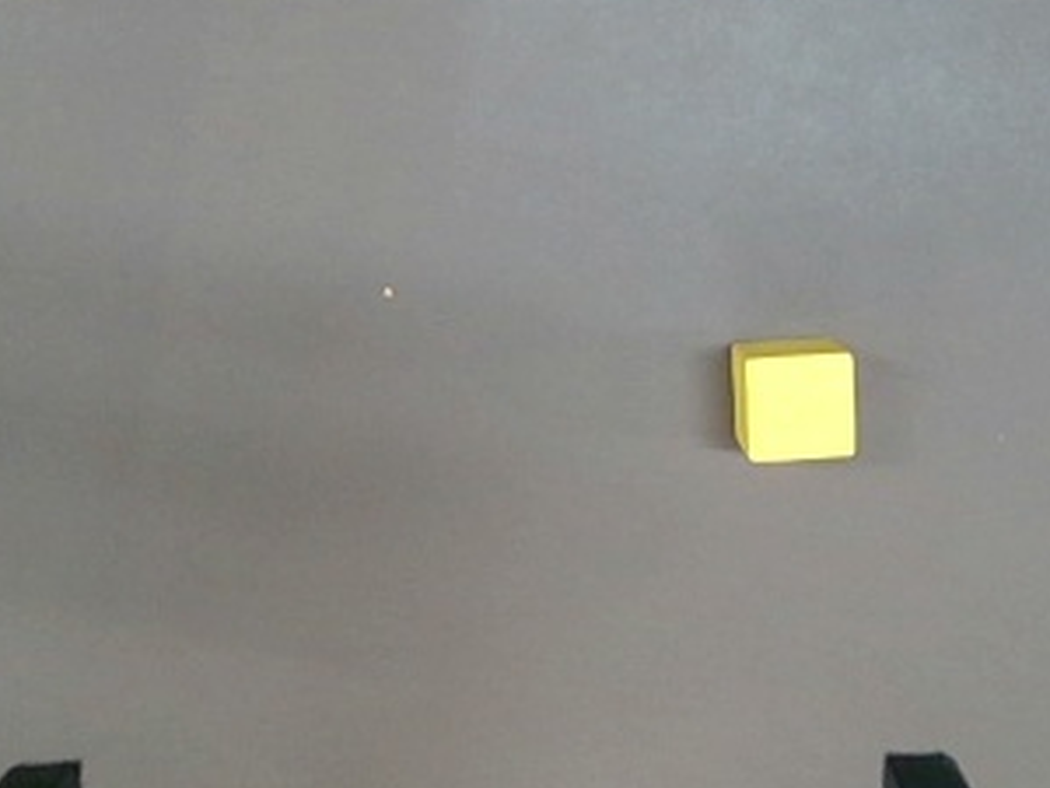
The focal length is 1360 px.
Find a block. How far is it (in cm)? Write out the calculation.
Pixel: (792, 401)
Edge pixels: (733, 402), (859, 402)
Apparent span = 859 - 733 = 126 px
Physical span ≈ 5.8 cm
Depth = focal length * physical span / apparent span = 1360 * 5.8 / 126 = 62.6 cm
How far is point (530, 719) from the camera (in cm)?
68.5
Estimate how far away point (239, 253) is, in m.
0.656
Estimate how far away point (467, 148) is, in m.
0.651
